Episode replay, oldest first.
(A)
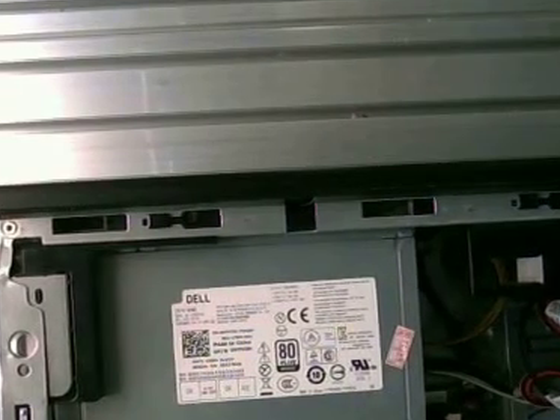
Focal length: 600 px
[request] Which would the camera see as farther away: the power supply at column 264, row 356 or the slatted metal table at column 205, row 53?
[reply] the slatted metal table
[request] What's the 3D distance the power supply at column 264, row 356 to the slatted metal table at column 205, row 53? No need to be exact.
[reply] 24 centimeters
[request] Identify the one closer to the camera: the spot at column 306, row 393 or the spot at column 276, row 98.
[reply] the spot at column 306, row 393
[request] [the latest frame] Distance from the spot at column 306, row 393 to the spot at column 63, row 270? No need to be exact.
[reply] 10 centimeters
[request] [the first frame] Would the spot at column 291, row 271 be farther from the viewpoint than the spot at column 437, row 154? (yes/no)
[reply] no
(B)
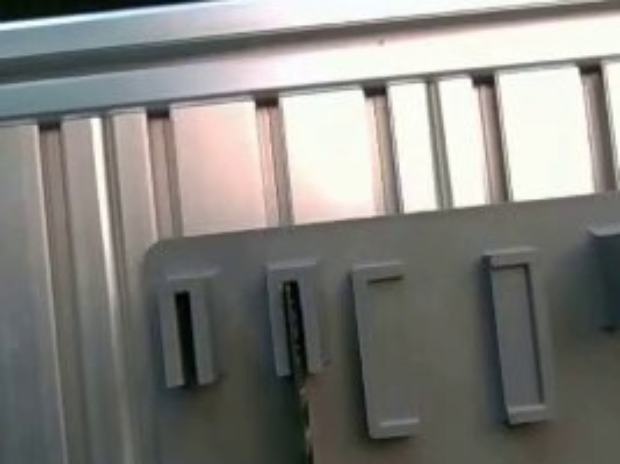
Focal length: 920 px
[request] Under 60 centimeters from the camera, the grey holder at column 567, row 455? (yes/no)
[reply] yes
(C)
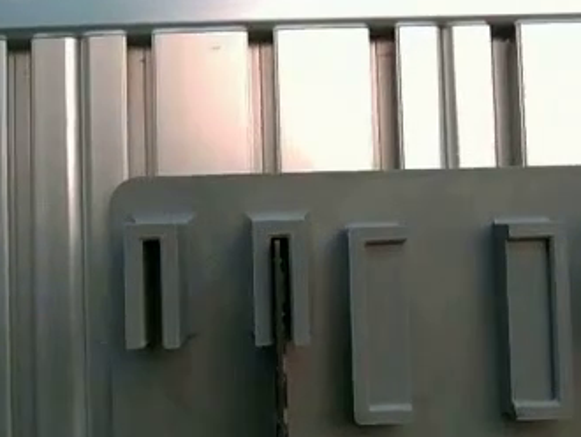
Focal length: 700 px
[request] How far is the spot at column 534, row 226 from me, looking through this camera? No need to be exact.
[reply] 21 centimeters
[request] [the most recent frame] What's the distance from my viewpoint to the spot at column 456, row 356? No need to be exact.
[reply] 22 centimeters
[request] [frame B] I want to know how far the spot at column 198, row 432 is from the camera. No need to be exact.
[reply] 32 centimeters
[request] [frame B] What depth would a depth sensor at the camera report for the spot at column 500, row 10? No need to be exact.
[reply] 33 centimeters
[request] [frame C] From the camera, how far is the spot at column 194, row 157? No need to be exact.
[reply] 22 centimeters
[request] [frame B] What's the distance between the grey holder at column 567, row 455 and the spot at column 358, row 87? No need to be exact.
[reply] 15 centimeters
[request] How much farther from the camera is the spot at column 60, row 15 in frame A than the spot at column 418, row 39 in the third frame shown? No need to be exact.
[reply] 16 centimeters
